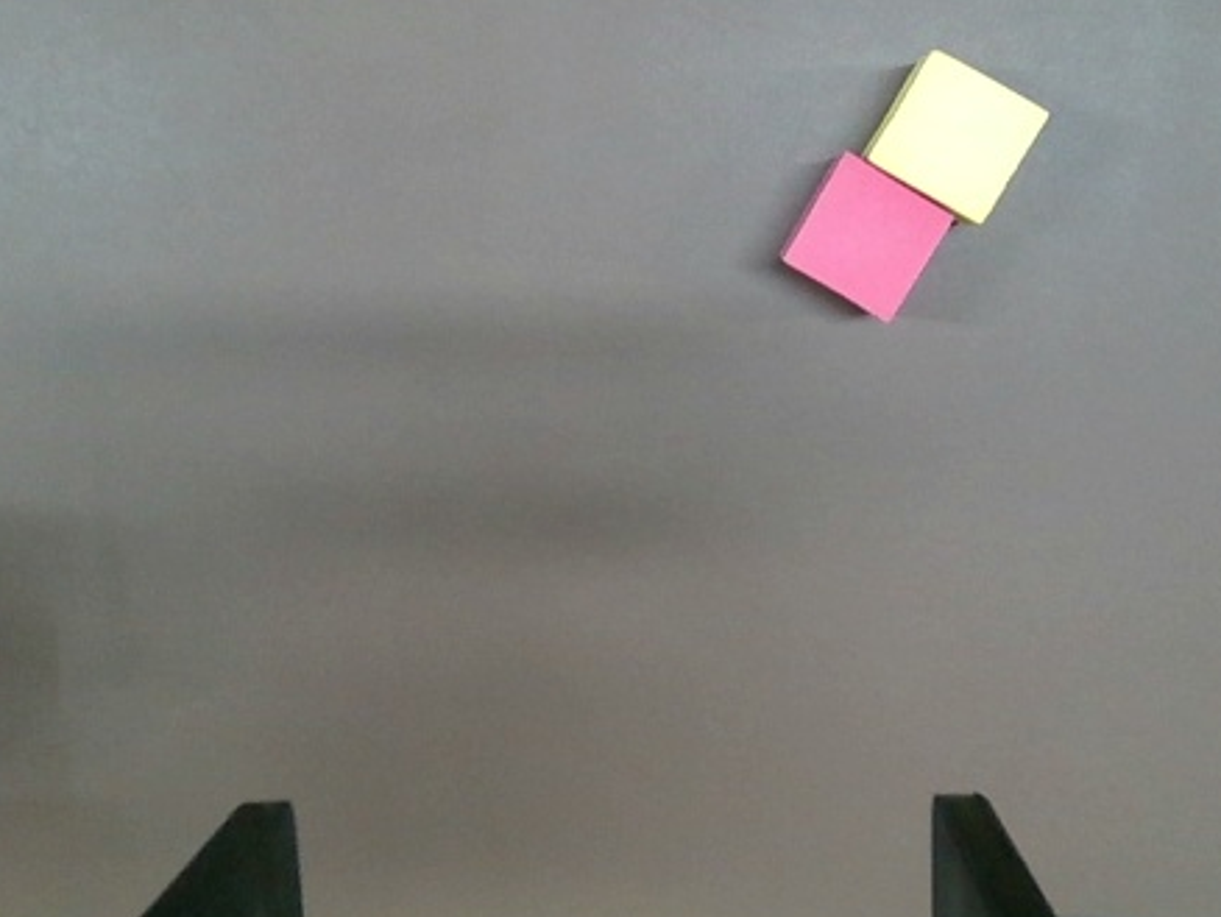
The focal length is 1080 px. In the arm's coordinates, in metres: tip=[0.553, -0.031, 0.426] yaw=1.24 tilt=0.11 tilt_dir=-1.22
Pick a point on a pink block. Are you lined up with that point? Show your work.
Pink block: pixel (865, 241)
Where the gripper would land: (732, 381)
Error right in the picture ≈ 0.066 m
Error up in the picture ≈ 0.076 m
Picture right, in the arm's axes = (cos(yaw), sin(yaw)) = (cos(1.24), sin(1.24)) = (0.325, 0.946)
Picture up, in the arm's axes = (-sin(yaw), cos(yaw)) = (-0.946, 0.325)
Move = error right × picture right + error up × picture up = 0.066 × (0.325, 0.946) + 0.076 × (-0.946, 0.325) = (-0.050, 0.087) m
Target = tip + move = (0.553, -0.031) + (-0.050, 0.087) = (0.503, 0.056) m
Distance to move = √((-0.050)² + 0.087²) = 0.100 m
Lined up (within 0.02 m)? 0.100 ≥ 0.02, so no
